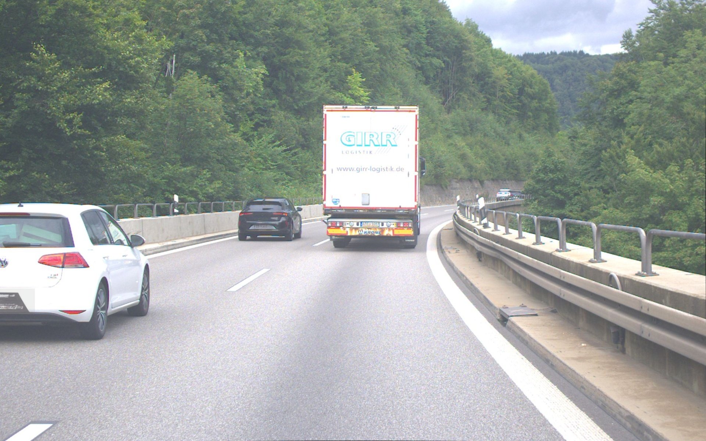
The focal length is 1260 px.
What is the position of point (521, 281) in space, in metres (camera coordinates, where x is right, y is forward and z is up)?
(2.75, 20.26, -1.05)

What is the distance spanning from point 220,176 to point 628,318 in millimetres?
48725

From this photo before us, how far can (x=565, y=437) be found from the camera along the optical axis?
8.02 meters

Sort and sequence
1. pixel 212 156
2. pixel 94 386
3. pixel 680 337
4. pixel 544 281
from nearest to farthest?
pixel 680 337 < pixel 94 386 < pixel 544 281 < pixel 212 156

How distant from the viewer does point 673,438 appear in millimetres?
7508

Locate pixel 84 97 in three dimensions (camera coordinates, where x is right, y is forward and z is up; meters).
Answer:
(-7.53, 35.63, 3.33)

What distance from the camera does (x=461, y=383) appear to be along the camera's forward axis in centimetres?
1059

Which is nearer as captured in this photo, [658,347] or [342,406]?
[342,406]

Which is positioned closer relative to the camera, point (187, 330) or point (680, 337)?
point (680, 337)

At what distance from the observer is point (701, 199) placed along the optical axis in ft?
164

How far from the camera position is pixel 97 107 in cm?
3989

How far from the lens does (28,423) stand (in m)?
8.32

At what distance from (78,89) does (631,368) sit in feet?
93.0

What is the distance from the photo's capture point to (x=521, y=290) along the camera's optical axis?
61.5ft

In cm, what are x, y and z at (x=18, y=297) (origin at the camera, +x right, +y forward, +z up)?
(-303, 1148, -74)

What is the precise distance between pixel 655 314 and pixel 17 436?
15.9 ft

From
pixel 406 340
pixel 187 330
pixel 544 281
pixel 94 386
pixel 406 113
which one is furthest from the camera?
pixel 406 113

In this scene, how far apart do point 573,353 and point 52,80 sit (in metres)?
27.0

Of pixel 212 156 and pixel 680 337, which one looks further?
pixel 212 156

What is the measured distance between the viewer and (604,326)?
1287 centimetres

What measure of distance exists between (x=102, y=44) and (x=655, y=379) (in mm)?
31135

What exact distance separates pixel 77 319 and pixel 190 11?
5420 cm

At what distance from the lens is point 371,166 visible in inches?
1295
